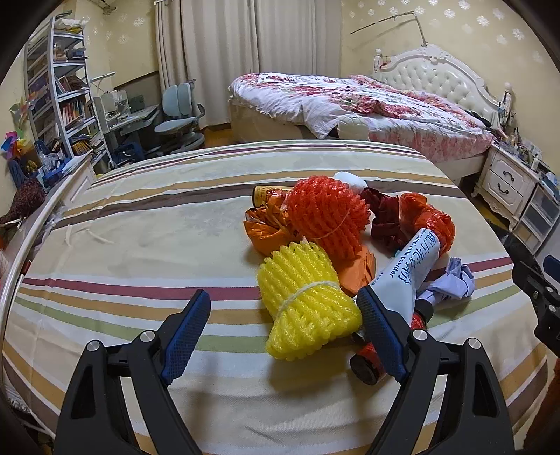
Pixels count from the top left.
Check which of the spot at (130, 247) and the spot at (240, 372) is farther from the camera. The spot at (130, 247) is the farther one.
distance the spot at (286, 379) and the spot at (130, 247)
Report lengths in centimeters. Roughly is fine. 21 cm
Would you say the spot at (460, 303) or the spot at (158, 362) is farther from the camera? The spot at (460, 303), it's more distant.
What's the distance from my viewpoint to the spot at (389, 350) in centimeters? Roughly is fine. Estimated at 7 cm.
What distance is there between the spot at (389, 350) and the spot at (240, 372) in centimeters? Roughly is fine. approx 9 cm
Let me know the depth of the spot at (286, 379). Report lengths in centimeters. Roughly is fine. 11 cm or so.
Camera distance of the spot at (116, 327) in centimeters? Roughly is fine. 13 cm from the camera.
